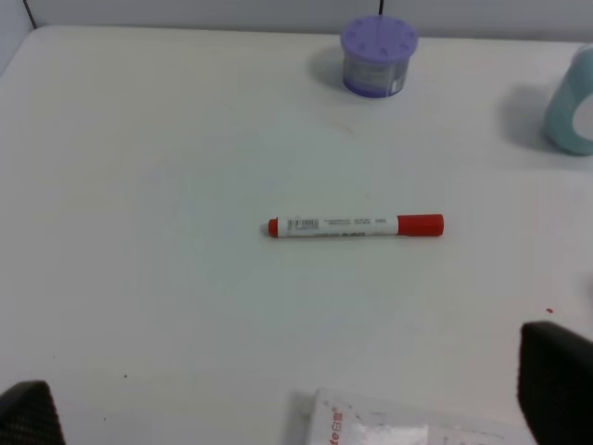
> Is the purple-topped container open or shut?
It's shut, with the purple lid on.
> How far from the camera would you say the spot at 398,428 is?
I'd estimate 0.305 m.
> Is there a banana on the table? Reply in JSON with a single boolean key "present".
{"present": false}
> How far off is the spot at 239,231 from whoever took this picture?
Its depth is about 0.432 m.
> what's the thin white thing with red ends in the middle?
a red marker pen
